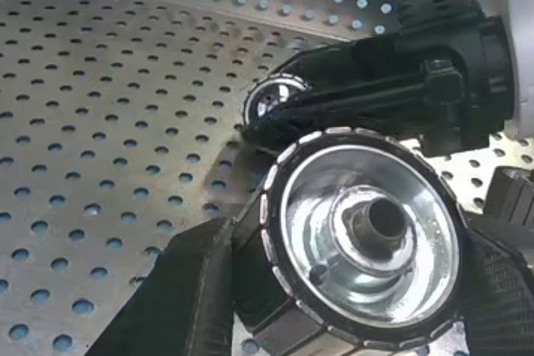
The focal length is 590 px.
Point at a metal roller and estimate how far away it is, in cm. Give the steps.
Position in the image: (347, 262)
Opposite edges: (235, 246), (461, 258)
Size in pixels = sqrt((461 - 235)^2 + (258 - 246)^2) = 226 px
Actual size ≈ 3.8 cm
Depth = focal length * actual size / size in pixels = 590 * 3.8 / 226 = 9.9 cm
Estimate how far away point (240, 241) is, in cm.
10.0
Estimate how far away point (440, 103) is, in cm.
21.2
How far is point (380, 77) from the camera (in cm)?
23.2
